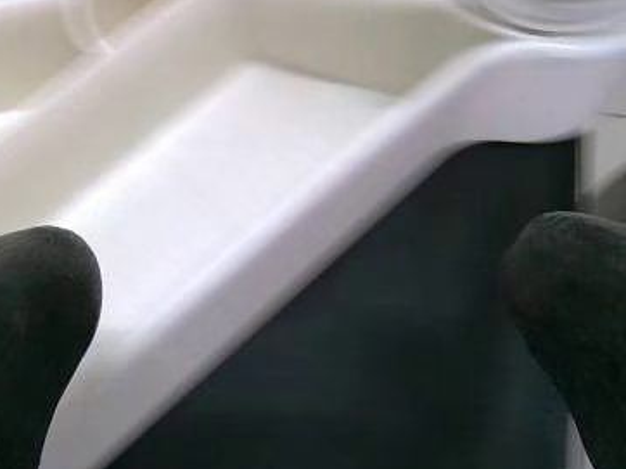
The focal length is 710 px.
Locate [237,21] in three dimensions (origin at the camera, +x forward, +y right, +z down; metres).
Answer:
(0.166, -0.018, -0.051)

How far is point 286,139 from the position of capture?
15.8 cm

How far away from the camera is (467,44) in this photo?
0.512 feet

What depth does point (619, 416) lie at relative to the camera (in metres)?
0.08

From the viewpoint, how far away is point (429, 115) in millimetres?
149

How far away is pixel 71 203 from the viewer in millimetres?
151

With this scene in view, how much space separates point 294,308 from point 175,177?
0.129 feet

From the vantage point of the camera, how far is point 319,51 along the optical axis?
0.17 m

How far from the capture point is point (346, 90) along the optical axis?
0.16 metres

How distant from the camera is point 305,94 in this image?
0.539ft

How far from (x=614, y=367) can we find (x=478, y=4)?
0.10 metres

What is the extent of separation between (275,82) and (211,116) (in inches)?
0.69

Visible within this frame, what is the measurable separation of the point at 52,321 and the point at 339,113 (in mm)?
95

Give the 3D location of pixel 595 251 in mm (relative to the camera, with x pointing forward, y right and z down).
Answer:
(88, 34, 2)

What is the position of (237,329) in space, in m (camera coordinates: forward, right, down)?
(0.145, -0.016, 0.020)

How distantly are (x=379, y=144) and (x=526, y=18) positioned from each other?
1.75 inches

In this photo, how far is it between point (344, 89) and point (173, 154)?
43 millimetres

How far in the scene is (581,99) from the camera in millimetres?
167
